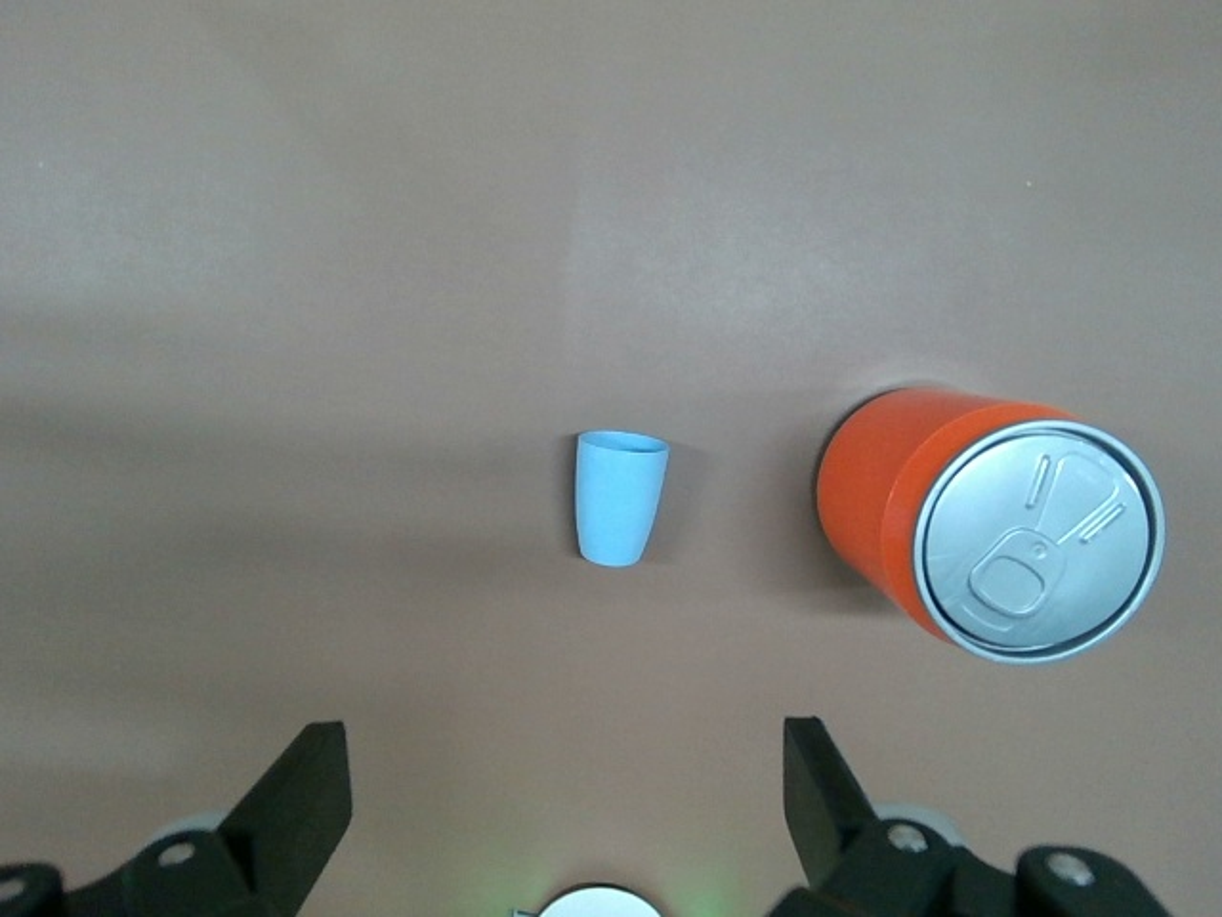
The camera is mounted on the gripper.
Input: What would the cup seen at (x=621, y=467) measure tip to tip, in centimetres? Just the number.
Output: 11.9
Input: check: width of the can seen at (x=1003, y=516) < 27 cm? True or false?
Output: True
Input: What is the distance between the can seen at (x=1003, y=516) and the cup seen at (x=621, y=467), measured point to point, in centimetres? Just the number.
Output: 28.0
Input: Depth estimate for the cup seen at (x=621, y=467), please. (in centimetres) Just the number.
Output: 60.5
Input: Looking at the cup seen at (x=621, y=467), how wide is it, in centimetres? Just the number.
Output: 7.0
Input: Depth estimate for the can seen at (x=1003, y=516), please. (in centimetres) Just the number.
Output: 47.5
